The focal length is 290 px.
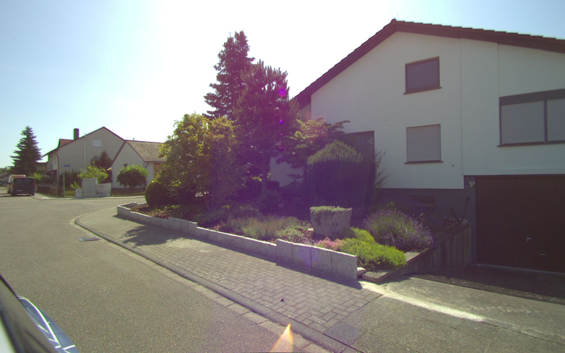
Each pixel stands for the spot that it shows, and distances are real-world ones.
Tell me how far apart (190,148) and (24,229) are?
5.83 metres

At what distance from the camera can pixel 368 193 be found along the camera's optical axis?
29.3 feet

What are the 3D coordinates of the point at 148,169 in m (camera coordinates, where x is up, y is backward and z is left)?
(0.62, -32.36, 14.26)

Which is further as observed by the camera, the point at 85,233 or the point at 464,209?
the point at 464,209

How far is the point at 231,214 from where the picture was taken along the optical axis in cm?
925

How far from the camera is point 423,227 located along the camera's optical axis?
6253 mm

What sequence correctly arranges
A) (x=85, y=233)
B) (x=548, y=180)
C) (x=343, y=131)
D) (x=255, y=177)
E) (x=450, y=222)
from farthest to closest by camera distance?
1. (x=255, y=177)
2. (x=343, y=131)
3. (x=548, y=180)
4. (x=85, y=233)
5. (x=450, y=222)

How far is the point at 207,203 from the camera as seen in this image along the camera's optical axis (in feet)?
41.5

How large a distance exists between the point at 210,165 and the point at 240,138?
1.98 metres

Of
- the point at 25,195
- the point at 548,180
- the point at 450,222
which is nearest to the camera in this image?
the point at 450,222

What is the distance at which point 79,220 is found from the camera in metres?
11.6

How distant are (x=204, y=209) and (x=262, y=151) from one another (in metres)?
3.53

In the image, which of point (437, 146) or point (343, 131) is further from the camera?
point (343, 131)

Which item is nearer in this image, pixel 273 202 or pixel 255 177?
pixel 273 202

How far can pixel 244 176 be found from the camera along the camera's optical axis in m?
11.2

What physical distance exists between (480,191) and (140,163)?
3136 cm

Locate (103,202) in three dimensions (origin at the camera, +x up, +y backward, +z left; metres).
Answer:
(-1.84, -20.29, 12.09)

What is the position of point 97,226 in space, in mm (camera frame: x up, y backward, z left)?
(-1673, -9877, 6070)

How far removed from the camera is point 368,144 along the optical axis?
1284cm

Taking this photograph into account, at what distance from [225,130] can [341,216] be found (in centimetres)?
608

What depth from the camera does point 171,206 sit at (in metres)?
11.8

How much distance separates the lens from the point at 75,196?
25409 millimetres

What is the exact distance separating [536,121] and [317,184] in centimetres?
762
